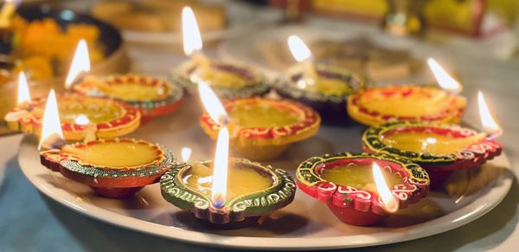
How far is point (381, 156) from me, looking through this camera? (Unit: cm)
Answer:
61.5
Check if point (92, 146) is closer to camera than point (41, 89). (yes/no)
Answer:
Yes
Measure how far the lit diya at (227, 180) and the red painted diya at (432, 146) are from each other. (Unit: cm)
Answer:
13.5
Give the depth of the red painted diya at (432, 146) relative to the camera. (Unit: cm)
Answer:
64.7
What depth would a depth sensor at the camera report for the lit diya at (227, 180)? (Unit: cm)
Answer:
58.0
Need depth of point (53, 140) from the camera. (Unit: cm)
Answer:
60.4
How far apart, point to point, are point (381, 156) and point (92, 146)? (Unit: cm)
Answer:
15.9
